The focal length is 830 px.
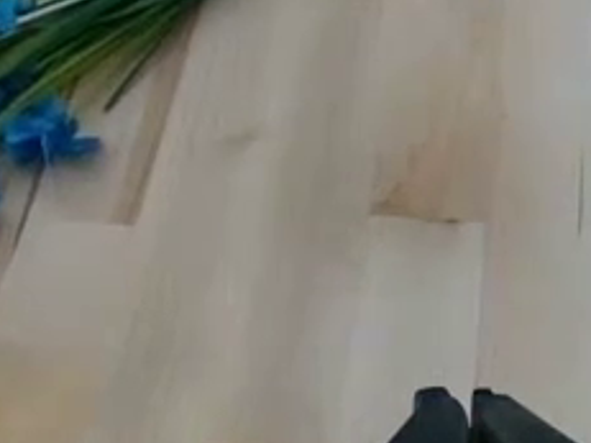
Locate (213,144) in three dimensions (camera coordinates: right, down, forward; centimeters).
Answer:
(-3.1, -3.0, 33.9)

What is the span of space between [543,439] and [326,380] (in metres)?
0.20

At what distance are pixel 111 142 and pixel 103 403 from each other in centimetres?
11.1

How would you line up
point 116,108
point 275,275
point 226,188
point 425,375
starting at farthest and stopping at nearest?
point 116,108, point 226,188, point 275,275, point 425,375

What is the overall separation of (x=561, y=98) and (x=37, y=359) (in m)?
0.22

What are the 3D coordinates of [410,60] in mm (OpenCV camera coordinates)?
(49, -67, 348)

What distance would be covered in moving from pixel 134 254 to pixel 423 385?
0.12 meters

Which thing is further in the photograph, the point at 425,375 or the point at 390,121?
the point at 390,121

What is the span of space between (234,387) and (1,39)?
6.95 inches

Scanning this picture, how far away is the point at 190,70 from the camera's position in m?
0.36

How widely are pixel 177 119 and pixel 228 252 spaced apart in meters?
0.07

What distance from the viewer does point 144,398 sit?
28.4 cm

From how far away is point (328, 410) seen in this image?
10.69 inches

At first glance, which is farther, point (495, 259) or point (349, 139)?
point (349, 139)

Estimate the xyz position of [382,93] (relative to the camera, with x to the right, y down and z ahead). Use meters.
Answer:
(0.036, -0.052, 0.341)

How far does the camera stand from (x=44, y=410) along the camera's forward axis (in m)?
0.29

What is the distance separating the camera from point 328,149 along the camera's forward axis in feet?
1.08

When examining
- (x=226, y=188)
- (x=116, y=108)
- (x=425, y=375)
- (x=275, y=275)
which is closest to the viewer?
(x=425, y=375)

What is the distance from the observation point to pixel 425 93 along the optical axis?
1.108 feet

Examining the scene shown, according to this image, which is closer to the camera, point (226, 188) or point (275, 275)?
point (275, 275)

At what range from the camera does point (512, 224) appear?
299mm

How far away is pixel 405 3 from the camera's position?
0.37 m

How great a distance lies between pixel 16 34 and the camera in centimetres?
35.7
